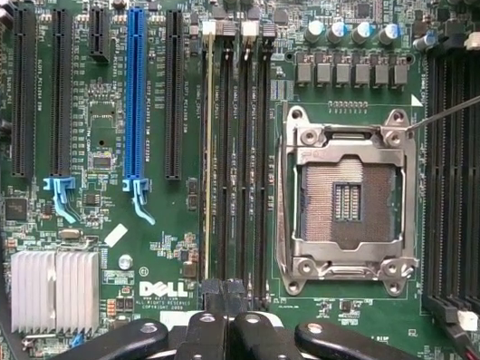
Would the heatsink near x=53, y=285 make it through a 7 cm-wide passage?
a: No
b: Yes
b

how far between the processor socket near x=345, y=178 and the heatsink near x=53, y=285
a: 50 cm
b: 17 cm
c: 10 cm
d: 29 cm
b

